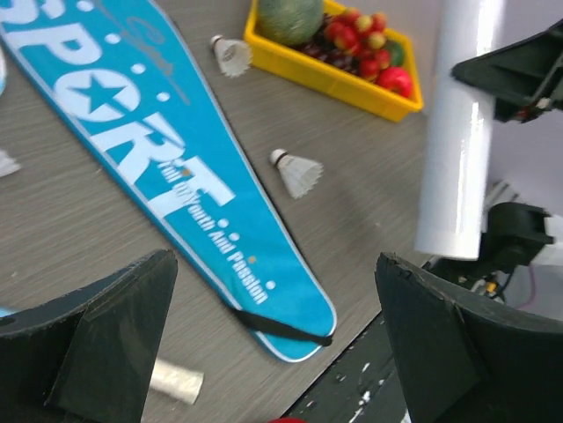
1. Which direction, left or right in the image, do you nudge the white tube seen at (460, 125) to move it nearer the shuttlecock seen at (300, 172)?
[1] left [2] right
[1]
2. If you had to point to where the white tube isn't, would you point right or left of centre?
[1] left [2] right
[1]
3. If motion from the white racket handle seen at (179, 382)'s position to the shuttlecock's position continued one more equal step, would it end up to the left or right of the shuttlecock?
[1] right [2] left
[1]
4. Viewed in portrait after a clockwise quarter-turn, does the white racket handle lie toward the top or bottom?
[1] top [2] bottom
[1]
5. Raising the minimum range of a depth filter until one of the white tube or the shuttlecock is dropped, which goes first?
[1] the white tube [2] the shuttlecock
[1]
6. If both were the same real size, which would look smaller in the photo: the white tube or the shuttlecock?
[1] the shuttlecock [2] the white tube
[1]
